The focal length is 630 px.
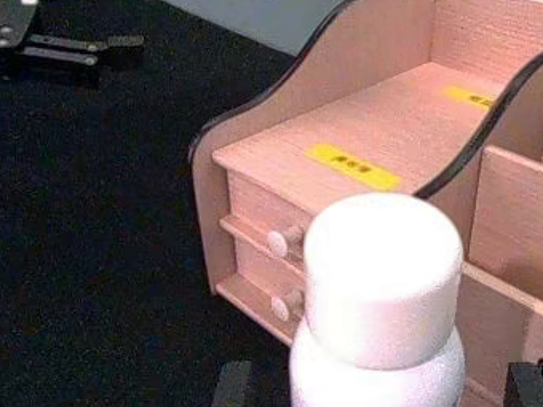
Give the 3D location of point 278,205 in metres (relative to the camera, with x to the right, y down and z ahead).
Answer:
(0.004, 0.001, 0.283)

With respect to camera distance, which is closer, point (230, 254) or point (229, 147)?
point (229, 147)

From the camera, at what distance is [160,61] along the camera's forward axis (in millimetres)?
641

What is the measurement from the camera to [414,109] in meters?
0.333

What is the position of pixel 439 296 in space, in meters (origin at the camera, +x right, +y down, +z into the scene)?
(0.035, 0.019, 0.129)

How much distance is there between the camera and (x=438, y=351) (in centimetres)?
14.2

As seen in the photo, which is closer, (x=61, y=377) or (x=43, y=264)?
(x=61, y=377)

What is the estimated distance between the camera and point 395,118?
0.324 m

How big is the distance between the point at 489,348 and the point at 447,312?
0.090 metres

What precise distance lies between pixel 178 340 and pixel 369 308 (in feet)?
0.674

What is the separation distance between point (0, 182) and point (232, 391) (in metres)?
0.348

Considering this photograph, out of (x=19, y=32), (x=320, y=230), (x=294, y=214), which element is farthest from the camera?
(x=19, y=32)

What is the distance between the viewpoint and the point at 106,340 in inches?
12.58

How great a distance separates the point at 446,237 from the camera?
13.4 centimetres

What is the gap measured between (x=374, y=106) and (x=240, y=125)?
3.10 inches

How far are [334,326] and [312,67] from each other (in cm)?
21.3

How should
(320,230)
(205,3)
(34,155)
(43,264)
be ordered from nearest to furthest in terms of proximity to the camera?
1. (320,230)
2. (43,264)
3. (34,155)
4. (205,3)

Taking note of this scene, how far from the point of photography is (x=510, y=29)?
13.31 inches

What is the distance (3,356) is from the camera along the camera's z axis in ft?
1.029

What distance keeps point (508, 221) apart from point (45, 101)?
43.8cm

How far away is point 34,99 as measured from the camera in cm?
56.6

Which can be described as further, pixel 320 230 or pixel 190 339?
pixel 190 339

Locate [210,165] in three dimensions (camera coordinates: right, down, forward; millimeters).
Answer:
(-28, -18, 304)
